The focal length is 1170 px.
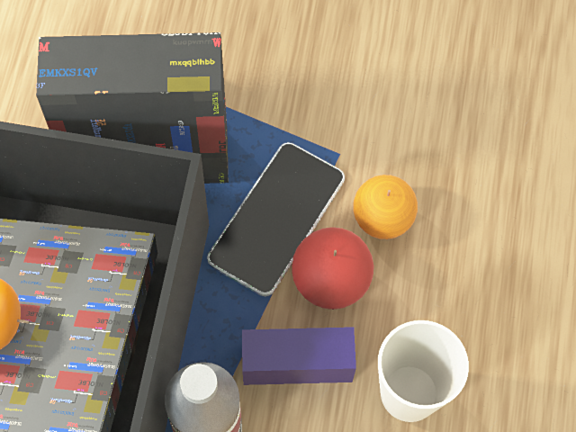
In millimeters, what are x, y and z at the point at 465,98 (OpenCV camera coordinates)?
(193, -127, 1273)

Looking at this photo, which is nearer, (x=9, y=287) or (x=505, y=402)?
(x=9, y=287)

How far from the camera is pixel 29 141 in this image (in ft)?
3.526

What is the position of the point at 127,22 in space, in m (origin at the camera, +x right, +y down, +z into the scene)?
(-0.178, -0.214, 1.302)

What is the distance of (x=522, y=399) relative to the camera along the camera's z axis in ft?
3.764

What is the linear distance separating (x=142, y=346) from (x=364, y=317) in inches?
8.77

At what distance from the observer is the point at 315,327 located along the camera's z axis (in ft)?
3.843

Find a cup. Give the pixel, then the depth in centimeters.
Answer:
(420,369), 115.2 centimeters

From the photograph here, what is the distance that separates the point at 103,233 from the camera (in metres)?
1.118

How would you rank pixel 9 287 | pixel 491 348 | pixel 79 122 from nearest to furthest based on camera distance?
1. pixel 9 287
2. pixel 79 122
3. pixel 491 348

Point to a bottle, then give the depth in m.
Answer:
[203, 400], 0.952 m

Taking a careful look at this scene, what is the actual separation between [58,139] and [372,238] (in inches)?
13.48

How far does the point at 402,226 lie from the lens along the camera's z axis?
116.9 centimetres

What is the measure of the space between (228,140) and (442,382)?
0.343 m

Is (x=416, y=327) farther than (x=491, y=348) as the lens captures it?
No

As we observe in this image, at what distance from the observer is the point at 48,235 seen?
1118 millimetres

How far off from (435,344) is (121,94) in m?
0.368

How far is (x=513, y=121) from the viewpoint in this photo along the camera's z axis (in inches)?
49.77

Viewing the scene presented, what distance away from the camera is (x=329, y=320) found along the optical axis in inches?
46.23
